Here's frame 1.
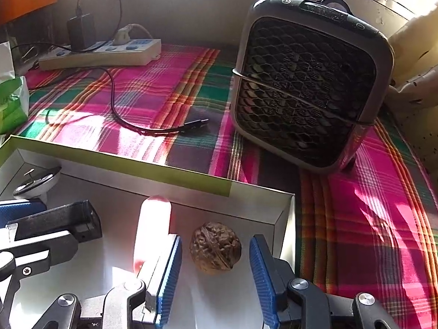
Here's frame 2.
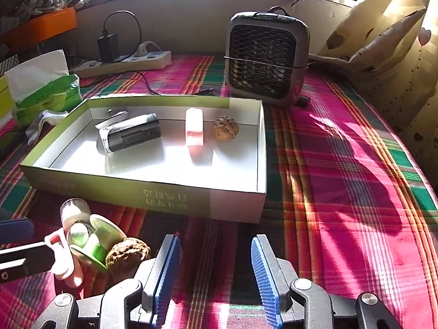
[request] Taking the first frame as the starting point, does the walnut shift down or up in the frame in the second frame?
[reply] up
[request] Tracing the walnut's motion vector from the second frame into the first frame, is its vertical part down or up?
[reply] down
